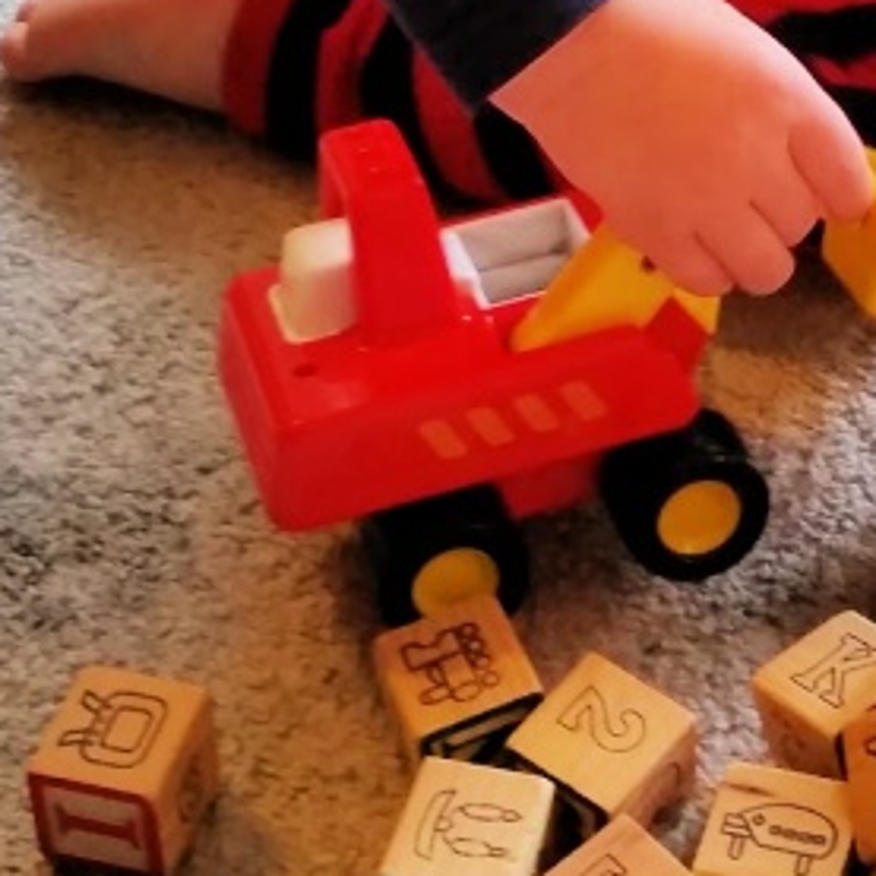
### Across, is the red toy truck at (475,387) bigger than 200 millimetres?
no

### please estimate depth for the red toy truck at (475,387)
29.3 inches

